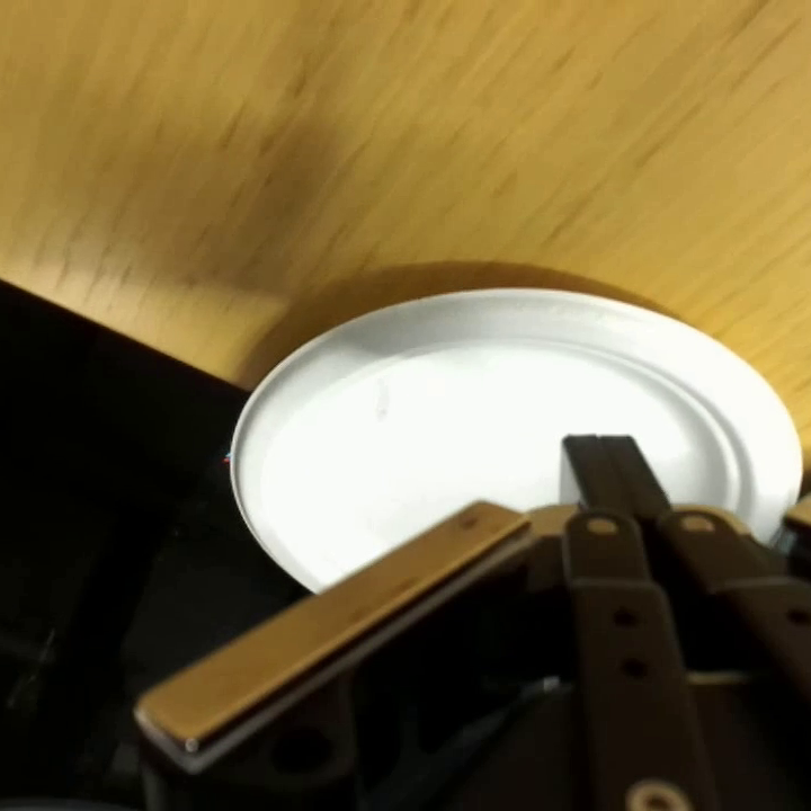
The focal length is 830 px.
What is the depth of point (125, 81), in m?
0.176
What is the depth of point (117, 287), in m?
0.216
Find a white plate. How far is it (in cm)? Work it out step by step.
Pixel: (410, 418)
Endpoints: (232, 459), (777, 397)
Span in the image = √((777 - 232)² + (459 - 397)²) = 549 px
Real span ≈ 15.2 cm
Depth = focal length × real span / span in the image = 830 × 15.2 / 549 = 23.0 cm
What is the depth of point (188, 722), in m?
0.083
